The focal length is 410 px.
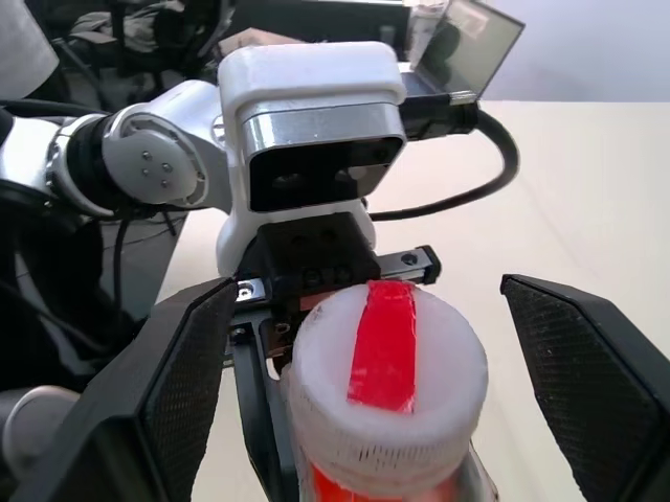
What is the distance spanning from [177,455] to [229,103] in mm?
78

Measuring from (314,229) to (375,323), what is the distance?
0.206 feet

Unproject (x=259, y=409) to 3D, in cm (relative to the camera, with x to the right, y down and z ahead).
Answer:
(-2.1, 4.6, 11.9)

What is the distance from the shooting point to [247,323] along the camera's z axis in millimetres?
133

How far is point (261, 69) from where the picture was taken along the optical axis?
0.328 feet

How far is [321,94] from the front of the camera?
102 millimetres

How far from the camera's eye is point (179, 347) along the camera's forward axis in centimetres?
6.8

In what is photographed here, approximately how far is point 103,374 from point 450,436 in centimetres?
6.2

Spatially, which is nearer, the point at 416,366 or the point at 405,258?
the point at 416,366

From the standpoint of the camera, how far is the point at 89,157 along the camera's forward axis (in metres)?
0.241

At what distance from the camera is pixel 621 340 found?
0.224ft

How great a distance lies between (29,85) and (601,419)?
2.489 ft

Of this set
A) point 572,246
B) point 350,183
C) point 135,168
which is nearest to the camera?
point 350,183

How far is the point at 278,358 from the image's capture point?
14.2cm

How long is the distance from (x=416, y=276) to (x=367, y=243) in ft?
0.086

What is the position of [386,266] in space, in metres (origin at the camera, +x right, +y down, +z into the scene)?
(0.021, 0.006, 0.156)

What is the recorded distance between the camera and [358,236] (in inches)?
5.84

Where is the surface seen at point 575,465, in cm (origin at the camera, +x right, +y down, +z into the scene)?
(4.4, 3.9, 7.3)

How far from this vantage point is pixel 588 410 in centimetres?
7.1

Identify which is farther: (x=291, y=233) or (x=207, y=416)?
(x=291, y=233)

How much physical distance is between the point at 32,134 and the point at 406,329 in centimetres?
27.4

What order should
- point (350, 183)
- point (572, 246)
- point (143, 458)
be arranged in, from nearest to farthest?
point (143, 458) < point (350, 183) < point (572, 246)

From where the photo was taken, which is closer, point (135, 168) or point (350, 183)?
point (350, 183)
